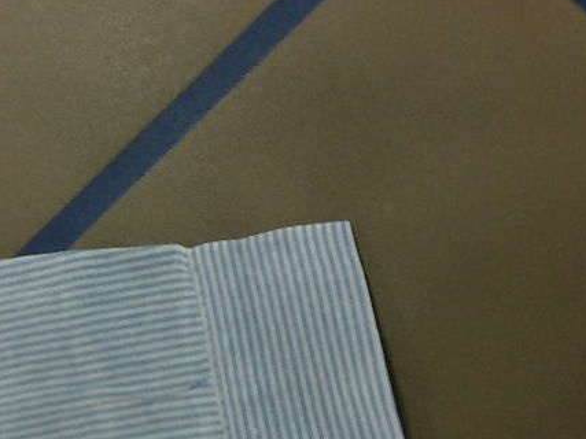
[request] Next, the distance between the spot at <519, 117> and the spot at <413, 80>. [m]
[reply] 0.028 meters
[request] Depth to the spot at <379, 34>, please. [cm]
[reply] 17.5 centimeters
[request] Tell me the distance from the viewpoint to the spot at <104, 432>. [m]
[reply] 0.165 meters
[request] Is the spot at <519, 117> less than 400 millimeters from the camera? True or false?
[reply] true
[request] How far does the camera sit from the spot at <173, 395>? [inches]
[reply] 6.5 inches
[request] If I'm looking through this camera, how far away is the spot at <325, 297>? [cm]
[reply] 16.3 centimeters
